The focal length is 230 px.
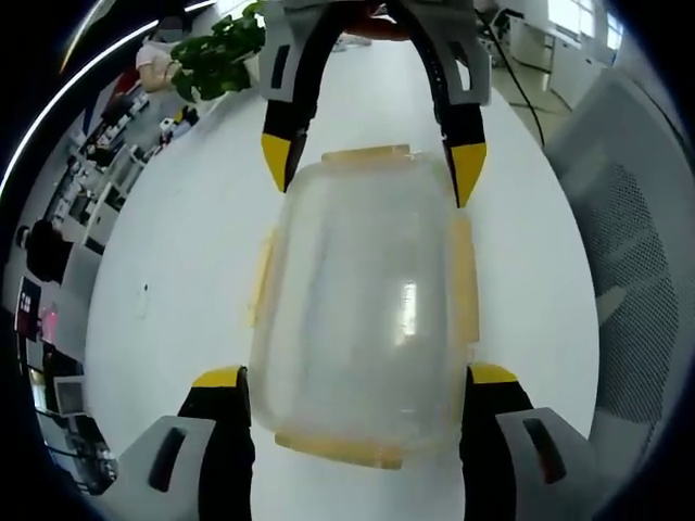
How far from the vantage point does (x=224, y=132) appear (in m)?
0.40

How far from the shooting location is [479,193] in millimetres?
190

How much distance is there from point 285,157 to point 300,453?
8.79 inches

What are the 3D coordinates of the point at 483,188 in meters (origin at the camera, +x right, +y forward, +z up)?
(0.128, 0.191, 0.071)

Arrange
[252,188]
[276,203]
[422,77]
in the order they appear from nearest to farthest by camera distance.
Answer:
[276,203] → [252,188] → [422,77]

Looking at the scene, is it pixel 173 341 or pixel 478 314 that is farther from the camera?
pixel 173 341

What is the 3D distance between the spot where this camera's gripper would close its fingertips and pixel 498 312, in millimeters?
117

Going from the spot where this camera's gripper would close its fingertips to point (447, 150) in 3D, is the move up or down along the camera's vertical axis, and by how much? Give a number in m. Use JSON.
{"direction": "up", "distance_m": 0.113}

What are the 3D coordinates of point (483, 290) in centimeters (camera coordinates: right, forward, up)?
(10.1, 15.7, -2.2)

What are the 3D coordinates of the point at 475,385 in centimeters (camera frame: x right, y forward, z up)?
(5.2, 7.7, -5.3)

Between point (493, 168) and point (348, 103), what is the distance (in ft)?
0.81

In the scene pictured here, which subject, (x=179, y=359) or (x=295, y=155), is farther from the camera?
(x=179, y=359)

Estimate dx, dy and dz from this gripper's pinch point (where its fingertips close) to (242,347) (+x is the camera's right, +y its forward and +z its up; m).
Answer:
(-0.101, 0.063, -0.031)

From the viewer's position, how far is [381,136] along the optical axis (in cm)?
25.2

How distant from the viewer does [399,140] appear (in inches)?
9.54

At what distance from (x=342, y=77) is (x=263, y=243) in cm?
39.5

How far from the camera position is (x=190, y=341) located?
8.09 inches

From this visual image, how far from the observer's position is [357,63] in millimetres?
394

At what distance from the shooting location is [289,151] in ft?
0.42

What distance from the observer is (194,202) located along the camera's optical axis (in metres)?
0.31

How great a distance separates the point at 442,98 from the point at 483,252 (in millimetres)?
126

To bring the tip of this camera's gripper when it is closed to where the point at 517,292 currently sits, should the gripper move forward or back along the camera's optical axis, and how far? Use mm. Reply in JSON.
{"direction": "forward", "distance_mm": 25}

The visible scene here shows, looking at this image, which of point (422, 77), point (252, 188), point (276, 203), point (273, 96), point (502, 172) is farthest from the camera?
point (422, 77)

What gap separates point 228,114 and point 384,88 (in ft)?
1.39

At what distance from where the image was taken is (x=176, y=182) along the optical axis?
1.239ft

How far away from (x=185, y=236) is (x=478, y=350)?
15.27 inches

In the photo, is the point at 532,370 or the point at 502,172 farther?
the point at 502,172
